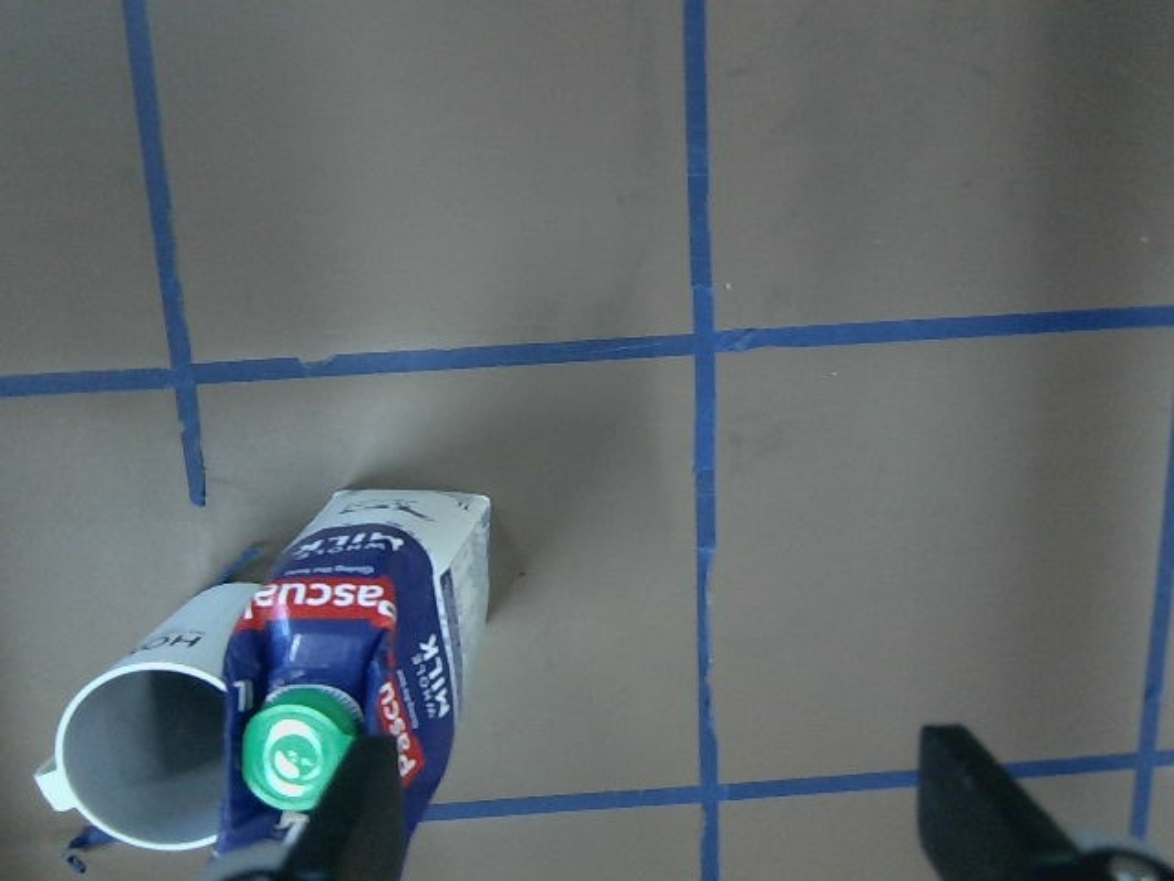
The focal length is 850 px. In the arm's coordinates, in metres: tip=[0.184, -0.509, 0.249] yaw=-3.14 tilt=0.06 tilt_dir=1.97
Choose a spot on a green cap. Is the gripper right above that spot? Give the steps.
Green cap: at (299, 738)
Going straight down, the gripper lands at: (604, 479)
Gap right in the picture ≈ -0.090 m
Gap up in the picture ≈ -0.032 m
Picture right, in the arm's axes = (cos(yaw), sin(yaw)) = (cos(-3.14), sin(-3.14)) = (-1.000, -0.002)
Picture up, in the arm's axes = (-sin(yaw), cos(yaw)) = (0.002, -1.000)
Move = gap right * picture right + gap up * picture up = -0.090 * (-1.000, -0.002) + (-0.032) * (0.002, -1.000) = (0.090, 0.032) m
Goal = tip + move = (0.184, -0.509) + (0.090, 0.032) = (0.274, -0.477) m
Length of the move = sqrt(0.090^2 + 0.032^2) = 0.096 m
Lined up (within 0.02 m)? 0.096 >= 0.02, so no
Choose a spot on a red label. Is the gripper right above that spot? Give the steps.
Red label: at (316, 597)
Going straight down, the gripper lands at: (604, 479)
Gap right in the picture ≈ -0.091 m
Gap up in the picture ≈ -0.001 m
Picture right, in the arm's axes = (cos(yaw), sin(yaw)) = (cos(-3.14), sin(-3.14)) = (-1.000, -0.002)
Picture up, in the arm's axes = (-sin(yaw), cos(yaw)) = (0.002, -1.000)
Move = gap right * picture right + gap up * picture up = -0.091 * (-1.000, -0.002) + (-0.001) * (0.002, -1.000) = (0.091, 0.001) m
Goal = tip + move = (0.184, -0.509) + (0.091, 0.001) = (0.275, -0.508) m
Length of the move = sqrt(0.091^2 + 0.001^2) = 0.091 m
Lined up (within 0.02 m)? 0.091 >= 0.02, so no
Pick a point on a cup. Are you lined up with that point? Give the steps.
Cup: at (136, 762)
Going straight down, the gripper lands at: (604, 479)
Gap right in the picture ≈ -0.209 m
Gap up in the picture ≈ -0.113 m
Picture right, in the arm's axes = (cos(yaw), sin(yaw)) = (cos(-3.14), sin(-3.14)) = (-1.000, -0.002)
Picture up, in the arm's axes = (-sin(yaw), cos(yaw)) = (0.002, -1.000)
Move = gap right * picture right + gap up * picture up = -0.209 * (-1.000, -0.002) + (-0.113) * (0.002, -1.000) = (0.209, 0.113) m
Goal = tip + move = (0.184, -0.509) + (0.209, 0.113) = (0.393, -0.396) m
Length of the move = sqrt(0.209^2 + 0.113^2) = 0.238 m
Lined up (within 0.02 m)? 0.238 >= 0.02, so no
